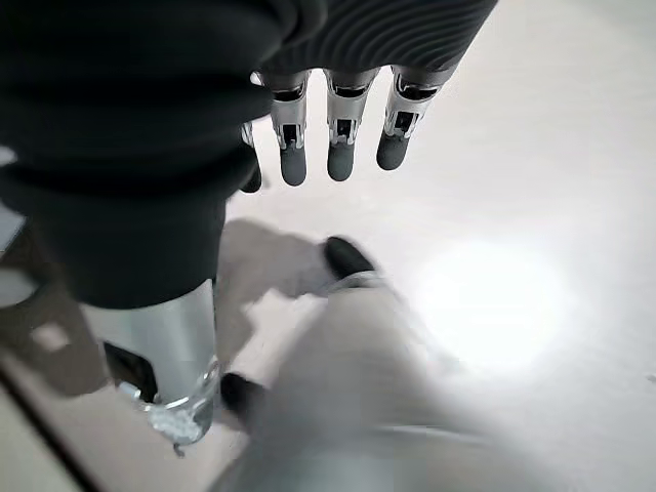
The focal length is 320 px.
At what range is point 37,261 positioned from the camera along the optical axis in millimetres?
647

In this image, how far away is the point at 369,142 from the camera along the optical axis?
53.3cm

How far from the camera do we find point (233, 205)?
567mm

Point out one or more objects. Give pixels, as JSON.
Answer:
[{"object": "pale floor", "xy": [533, 154]}]

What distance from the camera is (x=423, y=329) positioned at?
51.8 cm
